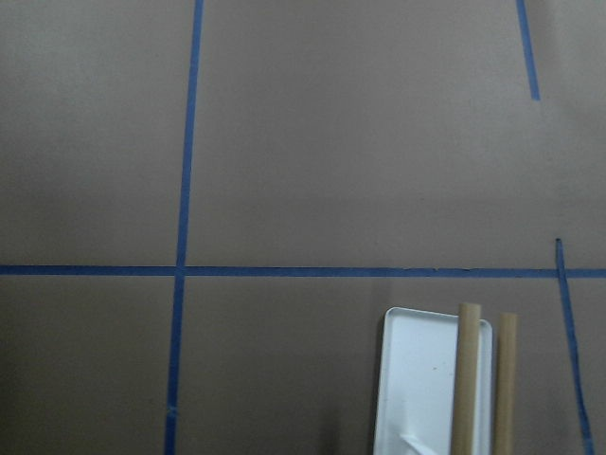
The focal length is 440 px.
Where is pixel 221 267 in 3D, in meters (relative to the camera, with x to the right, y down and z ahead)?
(-0.086, 0.039, 0.458)

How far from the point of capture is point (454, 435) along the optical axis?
0.30m

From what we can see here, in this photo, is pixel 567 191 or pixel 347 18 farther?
pixel 347 18

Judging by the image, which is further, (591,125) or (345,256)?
(591,125)

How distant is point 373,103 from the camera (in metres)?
0.51

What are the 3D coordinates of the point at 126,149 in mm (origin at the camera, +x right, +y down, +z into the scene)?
(-195, -89, 486)

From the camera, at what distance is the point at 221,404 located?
0.42m

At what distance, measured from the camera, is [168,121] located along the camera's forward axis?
1.626 feet

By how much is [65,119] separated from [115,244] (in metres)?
0.16

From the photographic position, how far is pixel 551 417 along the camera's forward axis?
1.405ft

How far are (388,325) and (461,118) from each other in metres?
0.25

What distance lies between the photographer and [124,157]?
484 millimetres

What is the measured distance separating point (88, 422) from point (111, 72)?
0.38m

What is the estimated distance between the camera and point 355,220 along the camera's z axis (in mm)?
474

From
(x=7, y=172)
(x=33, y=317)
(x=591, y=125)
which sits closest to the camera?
(x=33, y=317)

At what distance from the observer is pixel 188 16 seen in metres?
0.53

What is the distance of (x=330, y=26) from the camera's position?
0.53 metres

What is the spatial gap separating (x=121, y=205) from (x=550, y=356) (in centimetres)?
47.0

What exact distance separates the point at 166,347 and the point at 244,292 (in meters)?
0.09

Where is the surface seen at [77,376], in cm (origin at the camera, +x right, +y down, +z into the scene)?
(-22.0, 14.2, 42.7)

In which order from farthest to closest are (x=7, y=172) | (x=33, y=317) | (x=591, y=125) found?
(x=591, y=125), (x=7, y=172), (x=33, y=317)

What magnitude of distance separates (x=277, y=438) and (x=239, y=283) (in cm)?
15.3

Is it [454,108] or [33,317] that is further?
[454,108]
